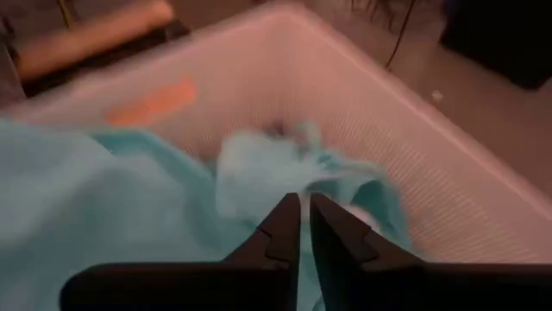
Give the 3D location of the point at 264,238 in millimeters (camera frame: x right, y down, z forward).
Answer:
(-3, 20, 69)

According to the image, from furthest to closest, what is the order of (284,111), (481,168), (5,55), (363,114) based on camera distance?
(5,55)
(284,111)
(363,114)
(481,168)

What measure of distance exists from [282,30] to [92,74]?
0.394m

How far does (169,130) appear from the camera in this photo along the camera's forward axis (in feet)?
1.007

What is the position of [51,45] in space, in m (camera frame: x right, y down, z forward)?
(-0.427, -0.210, 0.520)

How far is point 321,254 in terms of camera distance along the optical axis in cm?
8.8

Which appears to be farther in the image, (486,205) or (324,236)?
(486,205)

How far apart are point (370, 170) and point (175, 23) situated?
506mm

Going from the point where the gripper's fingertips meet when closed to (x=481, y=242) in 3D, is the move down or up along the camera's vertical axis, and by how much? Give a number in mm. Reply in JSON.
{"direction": "down", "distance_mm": 42}

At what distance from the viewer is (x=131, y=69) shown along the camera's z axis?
0.239 metres

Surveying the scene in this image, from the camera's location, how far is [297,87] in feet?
0.980

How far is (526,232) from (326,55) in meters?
0.184

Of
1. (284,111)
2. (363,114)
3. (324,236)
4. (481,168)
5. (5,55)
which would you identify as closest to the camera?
(324,236)

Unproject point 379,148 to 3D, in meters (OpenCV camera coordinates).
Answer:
(0.087, -0.008, 0.239)

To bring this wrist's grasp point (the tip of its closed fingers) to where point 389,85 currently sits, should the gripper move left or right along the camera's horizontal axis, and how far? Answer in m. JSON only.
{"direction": "right", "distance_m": 0.071}

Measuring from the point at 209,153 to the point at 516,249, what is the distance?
313mm

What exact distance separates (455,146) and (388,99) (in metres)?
0.056

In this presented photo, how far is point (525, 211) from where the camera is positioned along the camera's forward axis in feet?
0.530

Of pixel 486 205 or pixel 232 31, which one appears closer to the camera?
pixel 486 205

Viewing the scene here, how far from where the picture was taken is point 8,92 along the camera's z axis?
44.5 cm

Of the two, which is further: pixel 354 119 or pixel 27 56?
pixel 27 56

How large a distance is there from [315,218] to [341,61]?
0.552 feet

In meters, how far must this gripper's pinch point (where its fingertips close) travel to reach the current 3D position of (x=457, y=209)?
0.153

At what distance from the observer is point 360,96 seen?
0.228m

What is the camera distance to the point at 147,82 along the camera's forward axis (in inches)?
10.04

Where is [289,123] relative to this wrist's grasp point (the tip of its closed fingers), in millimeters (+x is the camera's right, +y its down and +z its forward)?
(3, -61, 248)

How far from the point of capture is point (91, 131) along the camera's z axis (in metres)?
0.247
